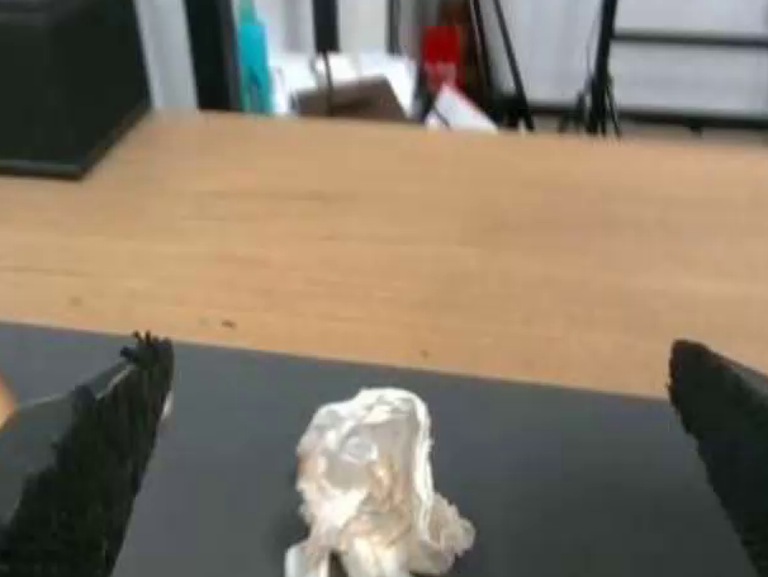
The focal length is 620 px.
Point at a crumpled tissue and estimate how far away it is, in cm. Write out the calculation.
Location: (366, 512)
Edge pixels: (284, 566), (451, 502)
Size in the image = sqrt((451 - 284)**2 + (566 - 502)**2) = 179 px
Actual size ~ 6.3 cm
Depth = focal length * actual size / size in the image = 620 * 6.3 / 179 = 21.8 cm
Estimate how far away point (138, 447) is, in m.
0.109
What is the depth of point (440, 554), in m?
0.222
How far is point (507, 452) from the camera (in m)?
0.268
